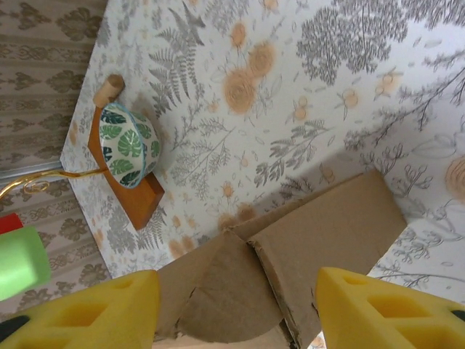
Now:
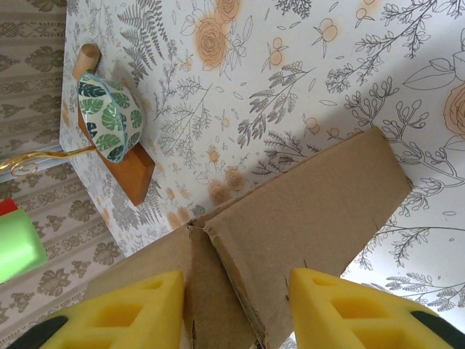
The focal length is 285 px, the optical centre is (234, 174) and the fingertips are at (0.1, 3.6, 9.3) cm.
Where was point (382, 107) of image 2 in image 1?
[392, 167]
